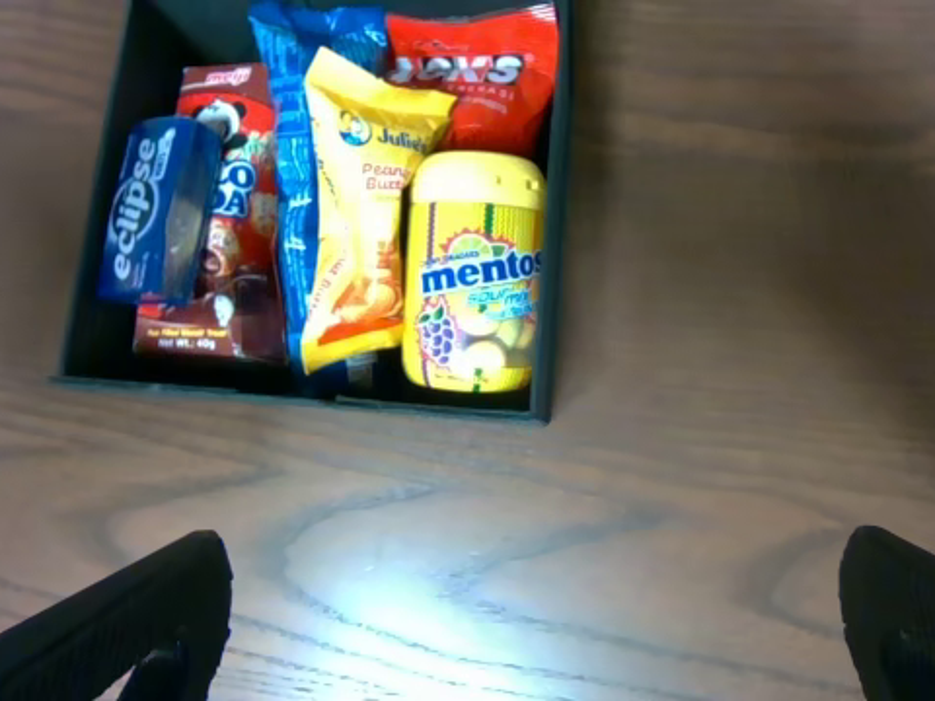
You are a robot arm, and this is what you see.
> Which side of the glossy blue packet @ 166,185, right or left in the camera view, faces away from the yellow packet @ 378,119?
Left.
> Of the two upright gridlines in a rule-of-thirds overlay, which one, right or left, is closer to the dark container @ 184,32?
Left.
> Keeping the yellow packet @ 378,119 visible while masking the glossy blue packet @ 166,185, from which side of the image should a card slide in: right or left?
Left.
